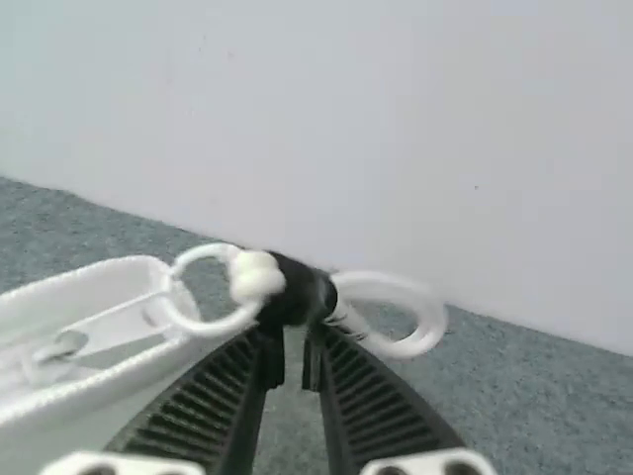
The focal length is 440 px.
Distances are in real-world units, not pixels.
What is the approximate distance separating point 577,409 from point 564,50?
0.291 meters

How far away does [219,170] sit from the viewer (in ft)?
1.568

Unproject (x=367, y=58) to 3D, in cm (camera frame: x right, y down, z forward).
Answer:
(3.7, -15.7, 39.1)

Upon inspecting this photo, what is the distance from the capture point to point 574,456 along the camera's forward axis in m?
0.327

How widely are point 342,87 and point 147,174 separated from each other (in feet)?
0.779

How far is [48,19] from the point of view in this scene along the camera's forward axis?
413 millimetres

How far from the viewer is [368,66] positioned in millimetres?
395

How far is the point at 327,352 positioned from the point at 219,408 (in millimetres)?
29

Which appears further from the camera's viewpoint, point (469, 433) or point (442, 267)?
point (442, 267)

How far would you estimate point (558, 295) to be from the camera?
1.549 feet

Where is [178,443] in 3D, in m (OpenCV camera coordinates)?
(-0.028, 0.039, 0.084)

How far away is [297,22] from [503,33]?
17.1 cm

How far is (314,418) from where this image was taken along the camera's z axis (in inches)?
12.73

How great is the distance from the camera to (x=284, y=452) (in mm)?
297

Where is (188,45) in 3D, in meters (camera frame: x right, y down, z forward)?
(-0.125, -0.176, 0.409)

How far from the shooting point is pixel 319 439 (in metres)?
0.309

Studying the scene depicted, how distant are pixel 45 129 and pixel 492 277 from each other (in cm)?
50.7

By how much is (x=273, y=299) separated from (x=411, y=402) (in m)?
0.046

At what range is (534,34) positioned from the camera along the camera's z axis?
354mm
